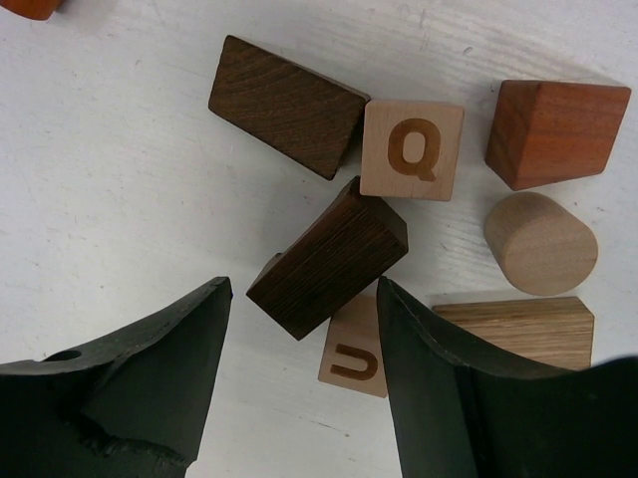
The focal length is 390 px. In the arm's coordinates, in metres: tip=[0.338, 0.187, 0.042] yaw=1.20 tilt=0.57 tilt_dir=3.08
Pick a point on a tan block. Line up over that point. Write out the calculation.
Tan block: pixel (518, 330)
Spot straight below the gripper: (302, 288)
Error right in the picture ≈ 0.085 m
Error up in the picture ≈ -0.018 m
Picture right, in the arm's axes = (cos(yaw), sin(yaw)) = (cos(1.20), sin(1.20)) = (0.362, 0.932)
Picture up, in the arm's axes = (-sin(yaw), cos(yaw)) = (-0.932, 0.362)
Move = error right × picture right + error up × picture up = 0.085 × (0.362, 0.932) + (-0.018) × (-0.932, 0.362) = (0.048, 0.073) m
Goal = tip + move = (0.338, 0.187) + (0.048, 0.073) = (0.386, 0.260) m
Distance to move = √(0.048² + 0.073²) = 0.087 m
Lined up before the move (within 0.02 m)? 0.087 ≥ 0.02, so no
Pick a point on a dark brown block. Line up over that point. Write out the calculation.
Dark brown block: pixel (328, 256)
Spot straight below the gripper: (302, 288)
Error right in the picture ≈ 0.009 m
Error up in the picture ≈ 0.014 m
Picture right, in the arm's axes = (cos(yaw), sin(yaw)) = (cos(1.20), sin(1.20)) = (0.362, 0.932)
Picture up, in the arm's axes = (-sin(yaw), cos(yaw)) = (-0.932, 0.362)
Move = error right × picture right + error up × picture up = 0.009 × (0.362, 0.932) + 0.014 × (-0.932, 0.362) = (-0.010, 0.013) m
Goal = tip + move = (0.338, 0.187) + (-0.010, 0.013) = (0.328, 0.200) m
Distance to move = √((-0.010)² + 0.013²) = 0.016 m
Lined up before the move (within 0.02 m)? 0.016 < 0.02, so yes
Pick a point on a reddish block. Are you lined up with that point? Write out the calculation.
Reddish block: pixel (553, 129)
Spot straight below the gripper: (302, 288)
Error right in the picture ≈ 0.074 m
Error up in the picture ≈ 0.060 m
Picture right, in the arm's axes = (cos(yaw), sin(yaw)) = (cos(1.20), sin(1.20)) = (0.362, 0.932)
Picture up, in the arm's axes = (-sin(yaw), cos(yaw)) = (-0.932, 0.362)
Move = error right × picture right + error up × picture up = 0.074 × (0.362, 0.932) + 0.060 × (-0.932, 0.362) = (-0.029, 0.091) m
Goal = tip + move = (0.338, 0.187) + (-0.029, 0.091) = (0.309, 0.278) m
Distance to move = √((-0.029)² + 0.091²) = 0.096 m
Lined up (within 0.02 m)? 0.096 ≥ 0.02, so no
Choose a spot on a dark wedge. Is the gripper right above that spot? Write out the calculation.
Dark wedge: pixel (284, 106)
Spot straight below the gripper: (302, 288)
Error right in the picture ≈ -0.009 m
Error up in the picture ≈ 0.065 m
Picture right, in the arm's axes = (cos(yaw), sin(yaw)) = (cos(1.20), sin(1.20)) = (0.362, 0.932)
Picture up, in the arm's axes = (-sin(yaw), cos(yaw)) = (-0.932, 0.362)
Move = error right × picture right + error up × picture up = -0.009 × (0.362, 0.932) + 0.065 × (-0.932, 0.362) = (-0.064, 0.015) m
Goal = tip + move = (0.338, 0.187) + (-0.064, 0.015) = (0.274, 0.202) m
Distance to move = √((-0.064)² + 0.015²) = 0.066 m
Lined up (within 0.02 m)? 0.066 ≥ 0.02, so no
